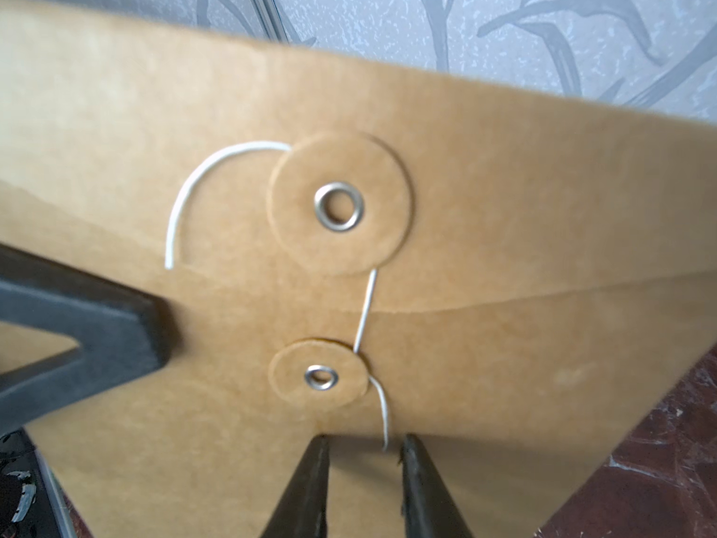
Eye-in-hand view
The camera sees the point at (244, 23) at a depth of 25.4 inches.
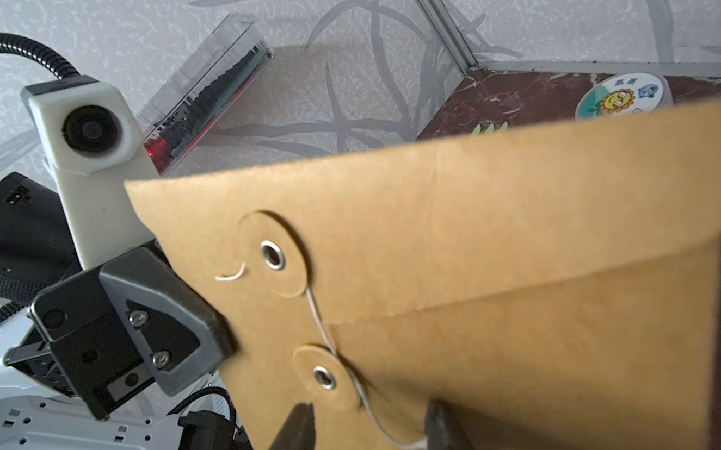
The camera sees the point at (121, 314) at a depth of 6.7 inches.
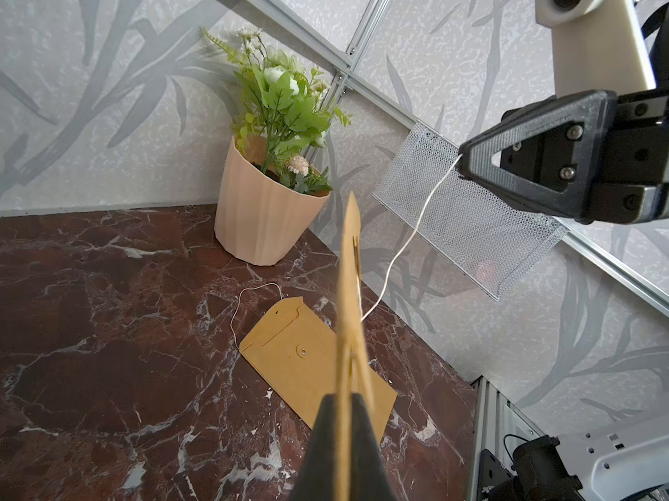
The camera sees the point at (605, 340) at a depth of 22.3 inches.
